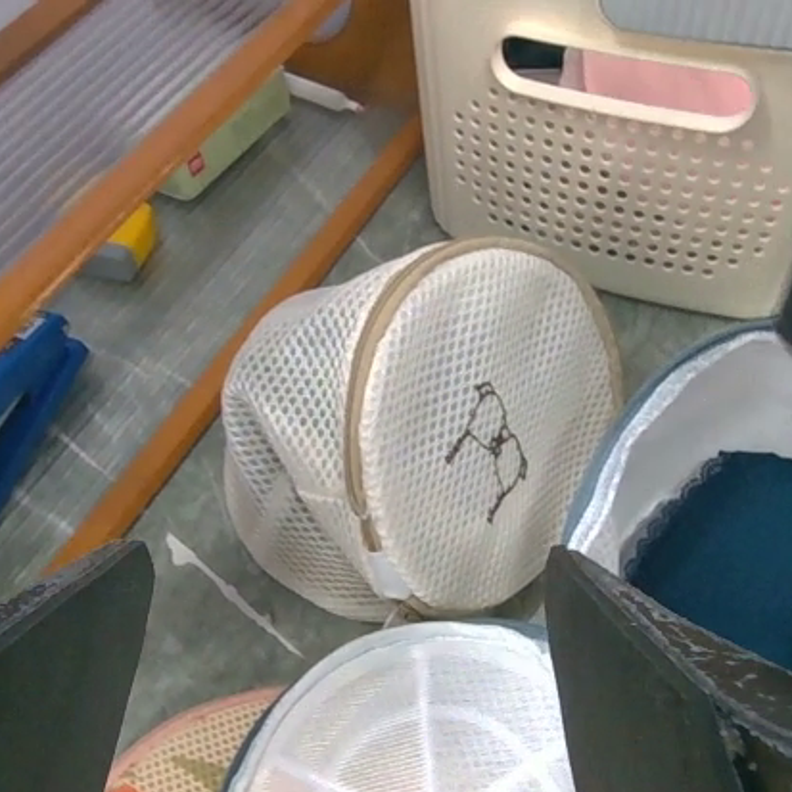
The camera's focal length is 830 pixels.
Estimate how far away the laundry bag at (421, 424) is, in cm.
32.7
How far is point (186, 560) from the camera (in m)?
0.421
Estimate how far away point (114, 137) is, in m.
0.369
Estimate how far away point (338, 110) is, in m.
0.598
